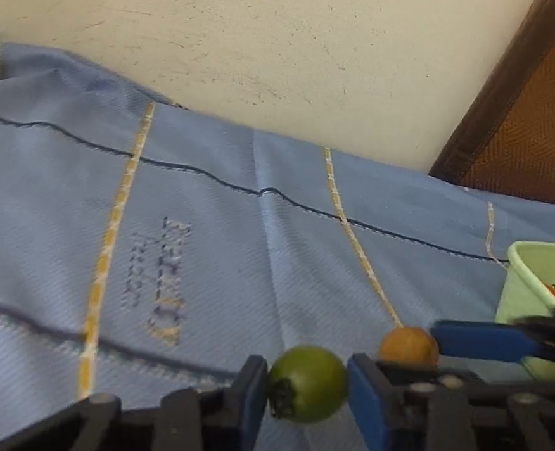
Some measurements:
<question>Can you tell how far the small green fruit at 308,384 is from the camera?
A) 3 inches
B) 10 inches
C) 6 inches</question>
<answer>C)</answer>
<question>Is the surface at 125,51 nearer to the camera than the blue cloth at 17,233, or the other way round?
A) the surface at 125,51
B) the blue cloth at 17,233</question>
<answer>B)</answer>
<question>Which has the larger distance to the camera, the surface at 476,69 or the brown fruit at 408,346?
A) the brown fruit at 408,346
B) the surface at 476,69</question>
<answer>B)</answer>
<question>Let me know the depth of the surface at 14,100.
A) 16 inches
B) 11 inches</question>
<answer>B)</answer>
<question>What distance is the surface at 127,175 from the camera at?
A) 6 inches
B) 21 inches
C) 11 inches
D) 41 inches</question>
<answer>C)</answer>
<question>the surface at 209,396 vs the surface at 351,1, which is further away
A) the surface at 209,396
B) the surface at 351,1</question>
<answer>B)</answer>
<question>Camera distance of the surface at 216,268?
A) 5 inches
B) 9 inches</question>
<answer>B)</answer>
